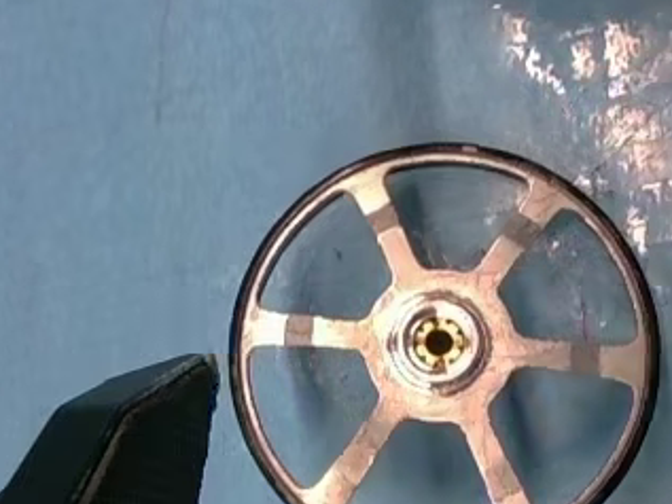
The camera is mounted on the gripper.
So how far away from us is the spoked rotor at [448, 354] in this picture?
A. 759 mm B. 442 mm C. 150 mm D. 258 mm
C
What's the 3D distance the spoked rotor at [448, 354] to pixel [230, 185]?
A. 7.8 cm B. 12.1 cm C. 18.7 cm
A
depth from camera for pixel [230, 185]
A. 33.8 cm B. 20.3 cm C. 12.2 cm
B
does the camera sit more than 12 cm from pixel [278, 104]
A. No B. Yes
B
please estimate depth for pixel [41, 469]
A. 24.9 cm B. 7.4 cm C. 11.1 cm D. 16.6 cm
B
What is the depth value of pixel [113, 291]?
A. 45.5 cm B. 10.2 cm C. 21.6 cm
C
